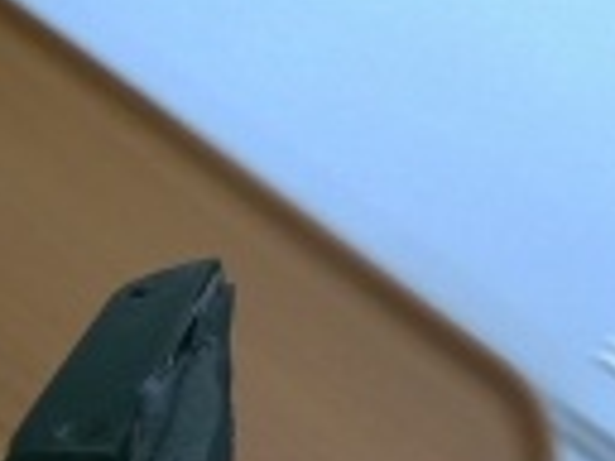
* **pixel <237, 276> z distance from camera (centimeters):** 31.5
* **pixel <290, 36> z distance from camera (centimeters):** 37.7
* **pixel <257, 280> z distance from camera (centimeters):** 31.4
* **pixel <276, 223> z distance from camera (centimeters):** 32.3
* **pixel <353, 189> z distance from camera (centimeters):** 33.5
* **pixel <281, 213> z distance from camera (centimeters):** 32.1
